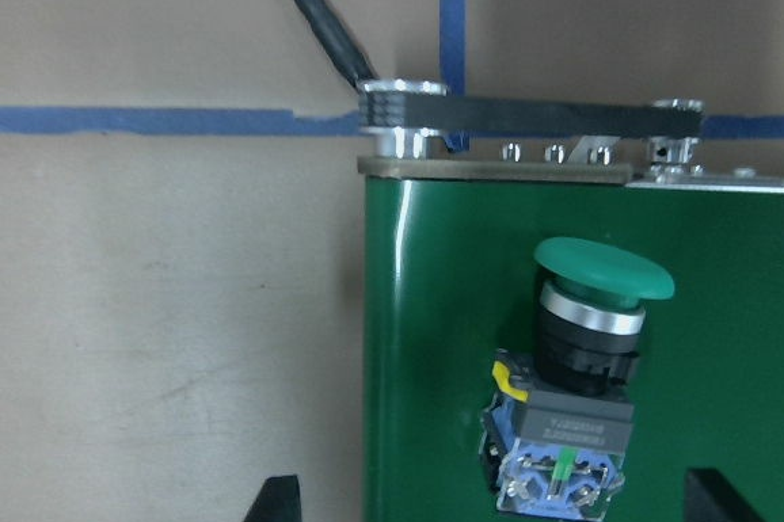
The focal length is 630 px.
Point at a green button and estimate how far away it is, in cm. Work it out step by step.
Pixel: (604, 275)
Edge pixels: (535, 259), (673, 291)
Size in pixels = sqrt((673 - 535)^2 + (291 - 259)^2) = 142 px
True size ≈ 4.4 cm
Distance from the camera = focal length * true size / size in pixels = 630 * 4.4 / 142 = 19.5 cm
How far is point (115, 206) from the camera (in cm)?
24.2
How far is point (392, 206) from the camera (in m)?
0.18
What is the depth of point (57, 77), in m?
0.23
